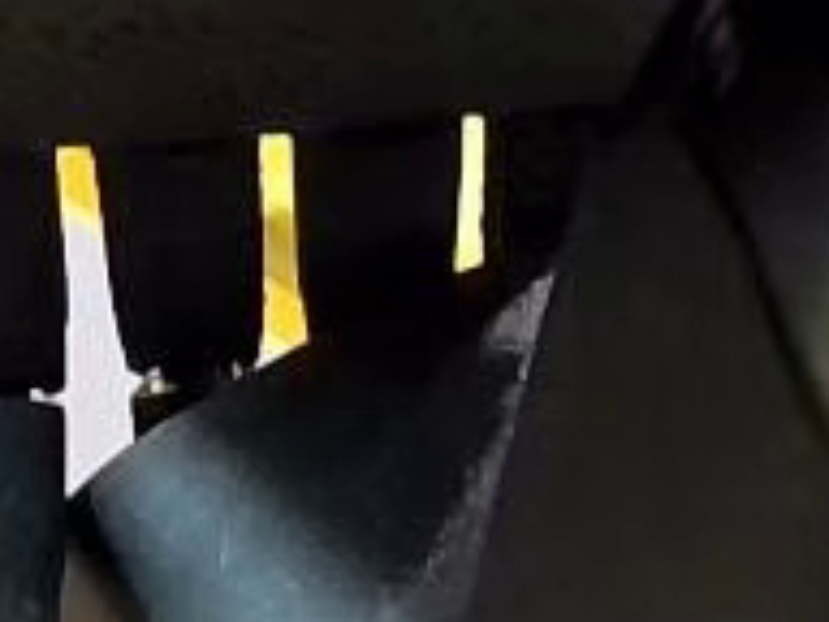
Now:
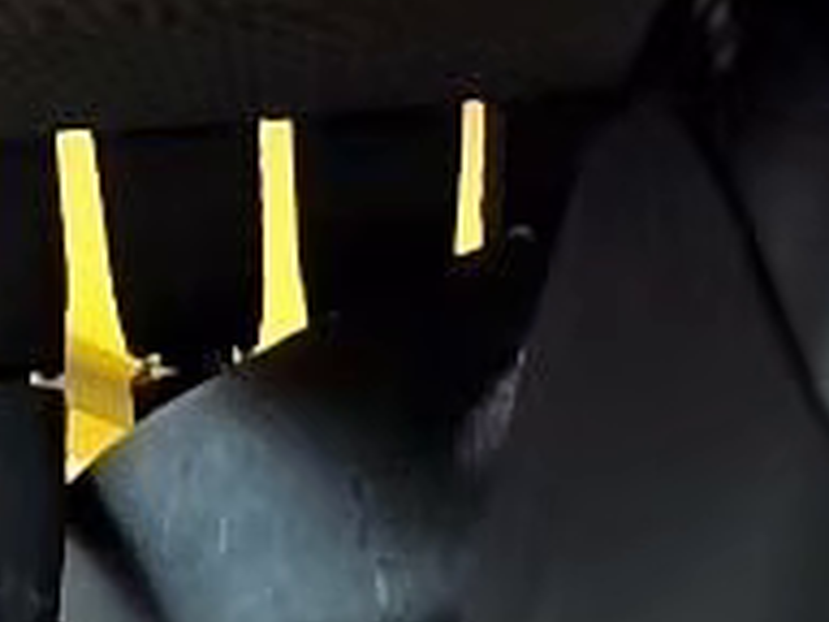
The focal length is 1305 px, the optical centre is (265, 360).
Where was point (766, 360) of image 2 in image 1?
on the gripper
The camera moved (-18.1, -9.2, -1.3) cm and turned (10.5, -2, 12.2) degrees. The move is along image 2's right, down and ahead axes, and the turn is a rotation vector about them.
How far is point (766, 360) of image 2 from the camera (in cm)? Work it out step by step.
In image 1: it moves with the camera, so can't triangulate
Depth: about 6.5 cm
